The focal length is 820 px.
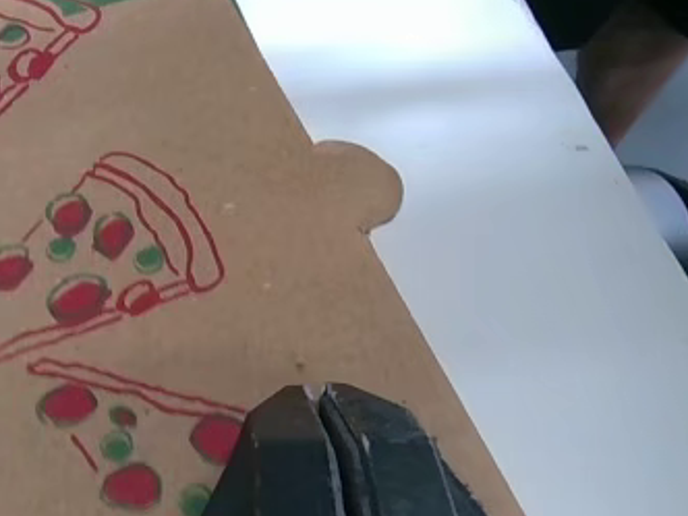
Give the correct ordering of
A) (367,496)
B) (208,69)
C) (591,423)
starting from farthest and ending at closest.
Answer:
(591,423) > (208,69) > (367,496)

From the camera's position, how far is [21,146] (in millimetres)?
127

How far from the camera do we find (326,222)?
0.422 ft

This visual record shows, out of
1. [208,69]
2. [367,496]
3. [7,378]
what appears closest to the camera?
[367,496]

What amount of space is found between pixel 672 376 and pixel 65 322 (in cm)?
15.2

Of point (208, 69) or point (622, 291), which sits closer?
point (208, 69)

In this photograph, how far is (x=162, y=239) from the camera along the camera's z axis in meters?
0.120

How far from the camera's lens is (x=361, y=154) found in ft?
0.518

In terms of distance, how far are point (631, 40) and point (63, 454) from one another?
3.047 ft

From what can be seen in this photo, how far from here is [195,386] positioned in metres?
0.106

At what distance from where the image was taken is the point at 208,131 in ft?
0.439

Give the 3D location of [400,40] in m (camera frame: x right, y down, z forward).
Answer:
(0.017, -0.067, 0.266)

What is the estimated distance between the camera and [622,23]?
91.9 centimetres

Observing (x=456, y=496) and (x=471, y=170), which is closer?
(x=456, y=496)

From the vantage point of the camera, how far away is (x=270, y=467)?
70mm

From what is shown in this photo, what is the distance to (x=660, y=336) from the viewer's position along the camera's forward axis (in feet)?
0.696

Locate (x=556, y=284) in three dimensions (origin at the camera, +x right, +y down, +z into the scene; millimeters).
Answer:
(53, 7, 213)

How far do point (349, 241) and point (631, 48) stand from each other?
886mm

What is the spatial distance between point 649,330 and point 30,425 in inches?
6.34

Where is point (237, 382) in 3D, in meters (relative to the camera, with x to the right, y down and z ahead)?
(-0.014, 0.017, 0.107)

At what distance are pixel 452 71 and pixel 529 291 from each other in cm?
8.5

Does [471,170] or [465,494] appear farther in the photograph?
[471,170]

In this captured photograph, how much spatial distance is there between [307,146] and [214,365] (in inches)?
1.85
